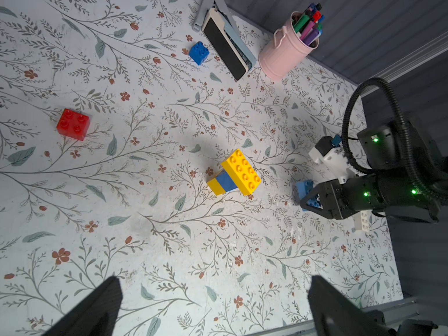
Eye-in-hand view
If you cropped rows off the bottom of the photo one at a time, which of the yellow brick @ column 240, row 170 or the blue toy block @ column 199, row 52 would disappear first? the yellow brick
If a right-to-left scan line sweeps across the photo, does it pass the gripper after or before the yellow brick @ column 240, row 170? after
